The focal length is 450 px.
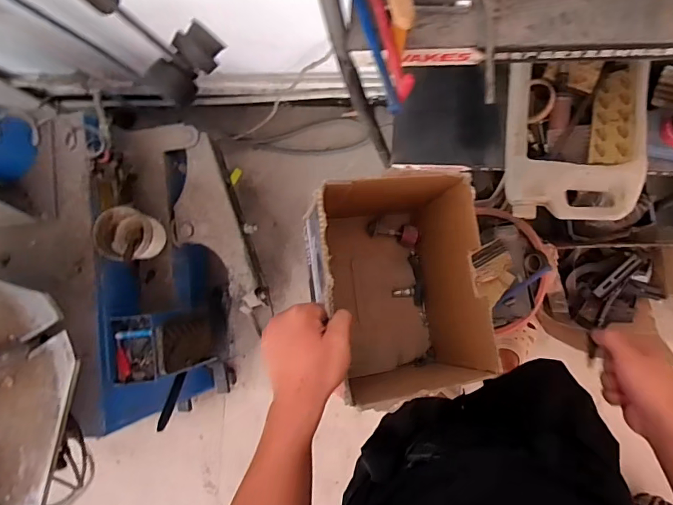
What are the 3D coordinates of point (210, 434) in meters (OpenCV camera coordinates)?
(-0.385, 0.578, 1.458)

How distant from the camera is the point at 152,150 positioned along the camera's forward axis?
1.193m

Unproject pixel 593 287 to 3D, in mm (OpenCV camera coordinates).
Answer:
(704, 94, 1133)

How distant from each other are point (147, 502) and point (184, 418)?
29.5cm

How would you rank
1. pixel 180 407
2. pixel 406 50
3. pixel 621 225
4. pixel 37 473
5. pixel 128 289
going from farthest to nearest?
pixel 180 407 > pixel 128 289 > pixel 621 225 > pixel 37 473 > pixel 406 50

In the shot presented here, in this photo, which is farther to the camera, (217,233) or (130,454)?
(130,454)

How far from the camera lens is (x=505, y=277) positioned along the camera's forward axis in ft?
2.961

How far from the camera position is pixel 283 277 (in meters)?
1.455

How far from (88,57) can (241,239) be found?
0.638 metres

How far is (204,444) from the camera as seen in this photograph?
1462mm

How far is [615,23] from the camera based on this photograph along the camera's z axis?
469 millimetres

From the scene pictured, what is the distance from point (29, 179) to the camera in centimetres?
107.2

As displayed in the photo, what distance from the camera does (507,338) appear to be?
1183mm

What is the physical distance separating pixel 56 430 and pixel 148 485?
2.457 ft

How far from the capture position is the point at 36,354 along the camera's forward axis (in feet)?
2.923

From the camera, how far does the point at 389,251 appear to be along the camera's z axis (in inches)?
27.07

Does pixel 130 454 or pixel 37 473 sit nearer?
pixel 37 473

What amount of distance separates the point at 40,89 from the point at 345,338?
60.01 inches

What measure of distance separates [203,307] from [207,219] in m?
0.272

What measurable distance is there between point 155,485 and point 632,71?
1685mm

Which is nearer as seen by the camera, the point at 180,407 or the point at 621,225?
the point at 621,225

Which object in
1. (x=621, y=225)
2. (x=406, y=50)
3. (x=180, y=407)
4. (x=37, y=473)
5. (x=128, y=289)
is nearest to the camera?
(x=406, y=50)

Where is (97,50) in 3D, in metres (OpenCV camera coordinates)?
(-0.592, -0.511, 1.219)
